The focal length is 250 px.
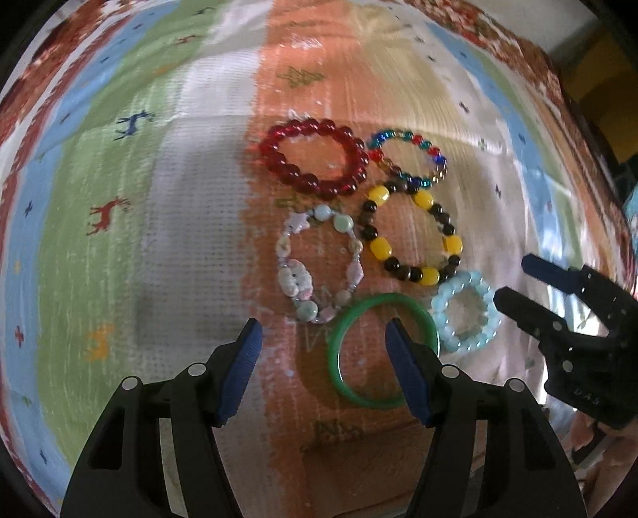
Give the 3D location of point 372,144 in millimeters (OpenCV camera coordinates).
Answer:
(37, -90, 168)

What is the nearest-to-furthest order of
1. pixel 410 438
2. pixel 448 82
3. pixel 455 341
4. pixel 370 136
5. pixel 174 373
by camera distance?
pixel 174 373, pixel 410 438, pixel 455 341, pixel 370 136, pixel 448 82

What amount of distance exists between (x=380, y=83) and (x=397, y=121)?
0.056m

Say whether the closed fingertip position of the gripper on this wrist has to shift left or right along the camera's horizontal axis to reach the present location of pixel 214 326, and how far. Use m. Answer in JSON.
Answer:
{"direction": "left", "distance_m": 0.057}

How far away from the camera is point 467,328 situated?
0.502ft

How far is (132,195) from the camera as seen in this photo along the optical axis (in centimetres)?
11.9

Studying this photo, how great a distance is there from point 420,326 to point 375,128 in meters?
0.153

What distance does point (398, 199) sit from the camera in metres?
0.162

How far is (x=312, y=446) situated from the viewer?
0.114 m

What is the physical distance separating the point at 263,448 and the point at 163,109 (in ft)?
0.810

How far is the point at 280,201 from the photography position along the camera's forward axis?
5.63 inches

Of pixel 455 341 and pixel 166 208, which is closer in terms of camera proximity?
pixel 166 208

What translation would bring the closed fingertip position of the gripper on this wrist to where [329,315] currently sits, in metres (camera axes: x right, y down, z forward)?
(0.003, -0.006, 0.002)

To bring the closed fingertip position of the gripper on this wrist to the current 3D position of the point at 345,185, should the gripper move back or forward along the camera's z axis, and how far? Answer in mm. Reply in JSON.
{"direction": "forward", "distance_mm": 20}

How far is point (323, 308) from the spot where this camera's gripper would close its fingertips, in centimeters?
1.0

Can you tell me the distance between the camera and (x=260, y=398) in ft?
0.373

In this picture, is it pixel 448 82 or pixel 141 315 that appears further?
pixel 448 82

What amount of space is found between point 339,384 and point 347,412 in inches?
0.83

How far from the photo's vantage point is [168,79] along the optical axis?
137 millimetres

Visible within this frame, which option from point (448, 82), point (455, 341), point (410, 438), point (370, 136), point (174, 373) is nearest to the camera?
point (174, 373)

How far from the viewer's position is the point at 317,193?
0.147 metres

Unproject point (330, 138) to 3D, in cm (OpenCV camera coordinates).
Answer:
(0.5, -9.1, 16.2)

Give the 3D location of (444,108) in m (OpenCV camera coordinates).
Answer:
(0.129, -0.166, 0.201)

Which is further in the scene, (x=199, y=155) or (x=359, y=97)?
(x=359, y=97)

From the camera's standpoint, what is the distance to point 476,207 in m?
0.180

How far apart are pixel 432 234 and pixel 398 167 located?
2.14 inches

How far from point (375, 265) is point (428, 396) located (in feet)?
0.300
